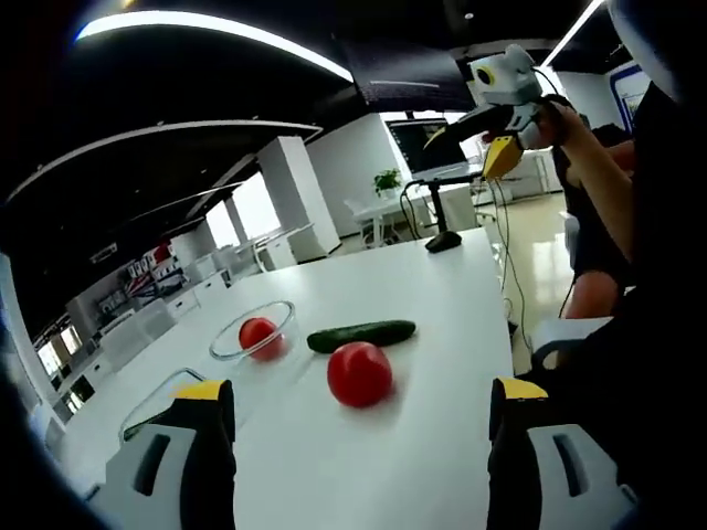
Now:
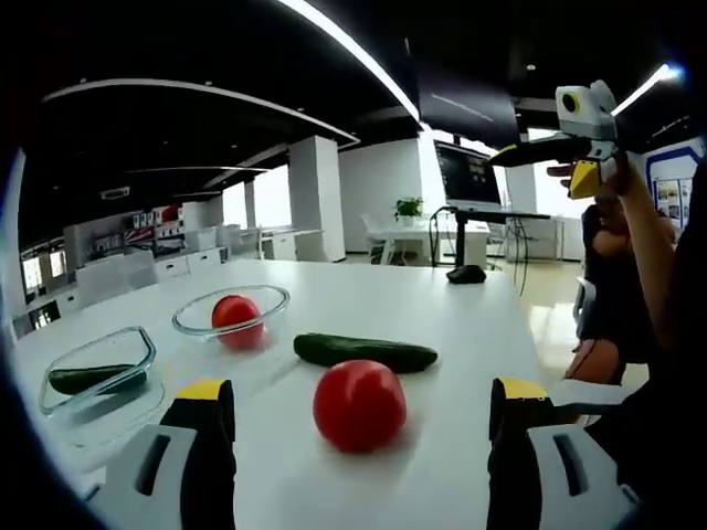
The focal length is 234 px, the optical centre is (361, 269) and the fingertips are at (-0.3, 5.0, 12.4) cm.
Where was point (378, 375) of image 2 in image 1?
[365, 351]
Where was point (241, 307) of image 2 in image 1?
[260, 326]
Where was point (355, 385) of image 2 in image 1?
[350, 362]
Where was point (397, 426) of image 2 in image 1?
[386, 386]
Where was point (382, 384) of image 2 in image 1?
[369, 357]
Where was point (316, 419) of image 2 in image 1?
[331, 391]
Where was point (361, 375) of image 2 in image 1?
[353, 353]
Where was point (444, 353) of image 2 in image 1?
[426, 321]
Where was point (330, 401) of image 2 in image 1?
[336, 376]
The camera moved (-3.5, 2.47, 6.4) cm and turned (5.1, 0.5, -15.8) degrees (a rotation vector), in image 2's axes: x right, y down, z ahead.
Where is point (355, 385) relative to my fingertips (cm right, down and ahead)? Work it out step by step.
Match in image 1: (350, 362)
Lens distortion: too large to triangulate
Estimated depth: about 13.4 cm
Right of the camera: about -0.4 cm
Down from the camera: about 7.3 cm
From the fingertips = (right, down, depth) - fingertips = (-0.4, 7.3, 13.4) - (-0.3, 5.0, 12.4) = (-0.1, 2.3, 1.0) cm
Would the fingertips close on that exact spot? no
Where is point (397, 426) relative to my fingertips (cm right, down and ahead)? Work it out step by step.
Match in image 1: (386, 386)
Lens distortion: too large to triangulate
Estimated depth: about 13.2 cm
Right of the camera: about 2.4 cm
Down from the camera: about 10.8 cm
From the fingertips = (right, down, depth) - fingertips = (2.4, 10.8, 13.2) - (-0.3, 5.0, 12.4) = (2.7, 5.8, 0.8) cm
Would the fingertips close on that exact spot? no
